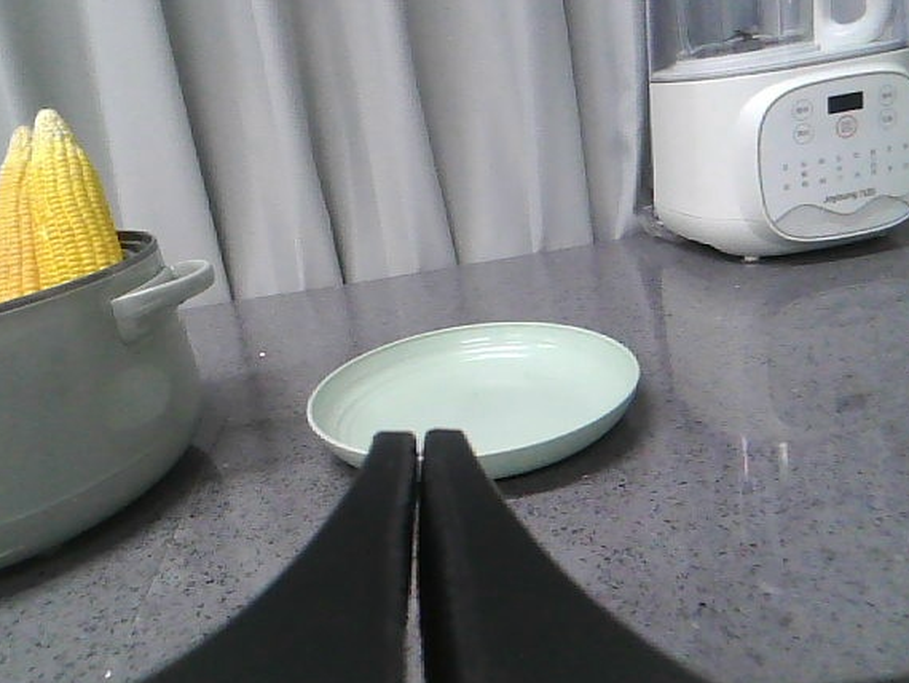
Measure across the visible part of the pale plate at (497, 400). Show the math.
Physical size ≈ 19.4 cm
Edges: (310, 400), (630, 400)
Apparent size = 630 - 310 = 320 px
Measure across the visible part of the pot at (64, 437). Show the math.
Physical size ≈ 12.1 cm
Edges: (3, 303), (101, 518)
Apparent size = sqrt((101 - 3)^2 + (518 - 303)^2) = 236 px
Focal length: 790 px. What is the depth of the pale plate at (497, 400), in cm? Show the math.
Depth = focal length * physical size / apparent size = 790 * 19.4 / 320 = 47.9 cm
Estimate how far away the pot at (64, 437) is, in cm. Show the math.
Depth = focal length * physical size / apparent size = 790 * 12.1 / 236 = 40.5 cm
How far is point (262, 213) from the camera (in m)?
0.876
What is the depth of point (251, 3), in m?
0.798
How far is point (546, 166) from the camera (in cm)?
85.6
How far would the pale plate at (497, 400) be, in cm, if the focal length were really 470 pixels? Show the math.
Depth = focal length * physical size / apparent size = 470 * 19.4 / 320 = 28.5 cm
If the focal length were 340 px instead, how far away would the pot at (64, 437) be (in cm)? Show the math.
Depth = focal length * physical size / apparent size = 340 * 12.1 / 236 = 17.4 cm
